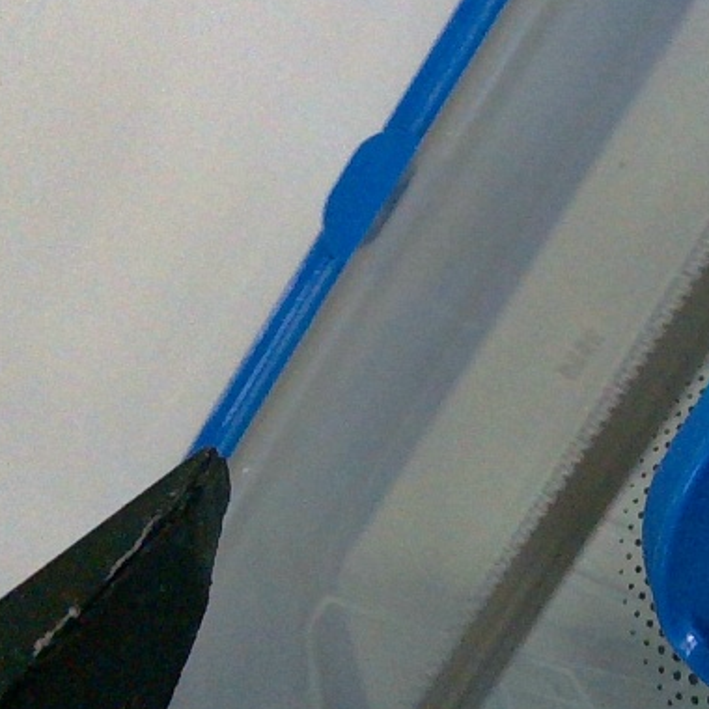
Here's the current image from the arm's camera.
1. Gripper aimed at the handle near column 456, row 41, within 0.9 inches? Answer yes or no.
yes
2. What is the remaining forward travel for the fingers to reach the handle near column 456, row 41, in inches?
15.1 inches
